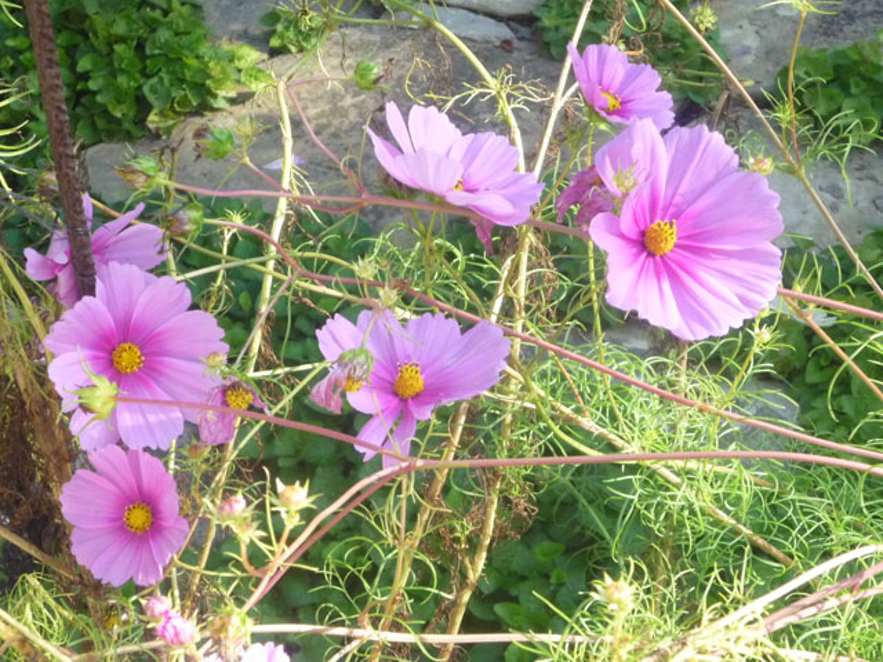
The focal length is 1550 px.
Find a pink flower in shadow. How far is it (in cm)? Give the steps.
Location: (102, 251)
Edge pixels: (28, 275), (162, 231)
Apparent span = √((162 - 28)² + (275 - 231)²) = 141 px
Physical span ≈ 5.4 cm
Distance = focal length × physical span / apparent span = 1550 × 5.4 / 141 = 59.4 cm
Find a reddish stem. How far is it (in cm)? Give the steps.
Location: (271, 421)
Edge pixels: (116, 396), (409, 459)
Apparent span = √((409 - 116)² + (459 - 396)²) = 300 px
Physical span ≈ 9.8 cm
Distance = focal length × physical span / apparent span = 1550 × 9.8 / 300 = 50.6 cm
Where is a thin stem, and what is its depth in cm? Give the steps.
Location: (422, 637)
Edge pixels: (251, 629), (593, 640)
Apparent span = √((593 - 251)² + (640 - 629)²) = 342 px
Physical span ≈ 14.1 cm
Distance = focal length × physical span / apparent span = 1550 × 14.1 / 342 = 63.9 cm
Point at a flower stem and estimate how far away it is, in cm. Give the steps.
Location: (276, 224)
Edge pixels: (251, 370), (284, 83)
Apparent span = √((284 - 251)² + (370 - 83)²) = 289 px
Physical span ≈ 12.8 cm
Distance = focal length × physical span / apparent span = 1550 × 12.8 / 289 = 68.7 cm
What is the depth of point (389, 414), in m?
0.599
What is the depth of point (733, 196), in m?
0.567
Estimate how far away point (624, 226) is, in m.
0.543
